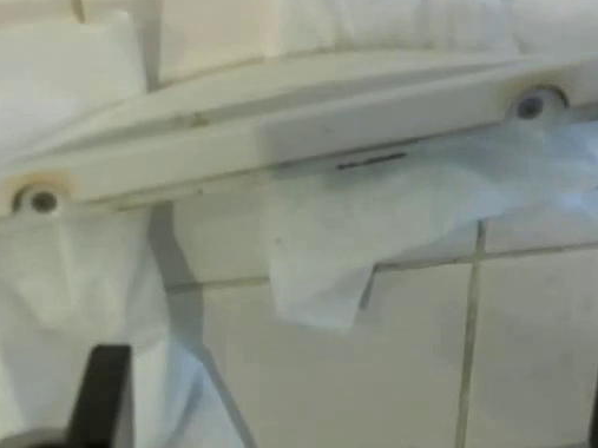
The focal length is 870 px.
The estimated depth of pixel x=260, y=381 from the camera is 288mm.
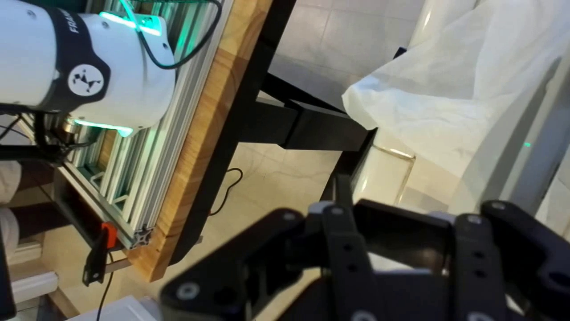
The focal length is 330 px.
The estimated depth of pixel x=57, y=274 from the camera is 2813mm.
